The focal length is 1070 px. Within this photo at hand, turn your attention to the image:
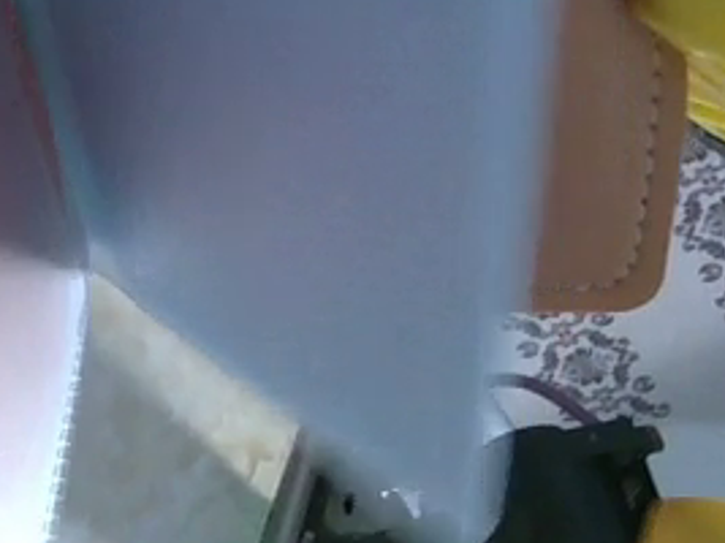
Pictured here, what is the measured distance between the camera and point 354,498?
532mm

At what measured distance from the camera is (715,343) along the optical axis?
75.4cm

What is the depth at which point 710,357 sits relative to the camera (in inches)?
29.86

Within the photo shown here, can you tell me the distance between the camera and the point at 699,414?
78.0 centimetres

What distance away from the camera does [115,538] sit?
0.379 meters

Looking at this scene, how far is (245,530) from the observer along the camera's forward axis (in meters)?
0.455

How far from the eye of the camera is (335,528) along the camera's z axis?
502 mm
